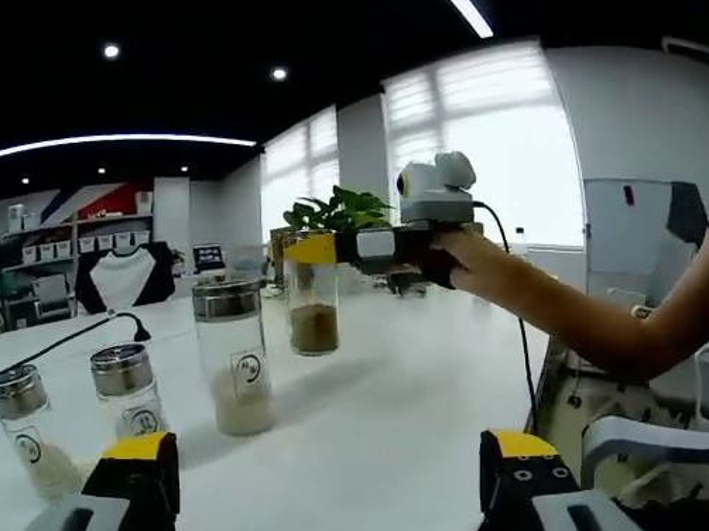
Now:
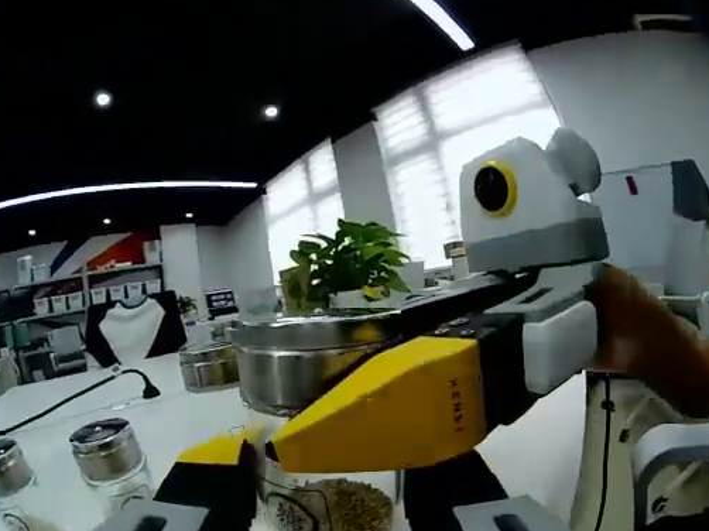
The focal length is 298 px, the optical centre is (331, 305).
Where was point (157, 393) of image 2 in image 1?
[148, 336]
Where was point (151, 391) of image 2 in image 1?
[143, 335]
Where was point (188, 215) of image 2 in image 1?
[183, 168]
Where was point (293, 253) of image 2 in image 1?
[286, 214]
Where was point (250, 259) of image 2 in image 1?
[242, 216]
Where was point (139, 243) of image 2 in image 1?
[131, 194]
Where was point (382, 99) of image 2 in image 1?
[392, 73]
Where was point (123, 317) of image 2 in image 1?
[114, 265]
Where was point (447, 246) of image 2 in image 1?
hidden
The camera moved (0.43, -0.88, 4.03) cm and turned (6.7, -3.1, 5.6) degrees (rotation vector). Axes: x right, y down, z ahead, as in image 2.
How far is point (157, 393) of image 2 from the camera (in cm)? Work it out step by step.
Same point in image 1: (148, 336)
Lens distortion: too large to triangulate
Depth ≈ 47.1 cm
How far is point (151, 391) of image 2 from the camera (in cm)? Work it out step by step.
Same point in image 1: (143, 335)
Lens distortion: too large to triangulate
Depth ≈ 46.3 cm
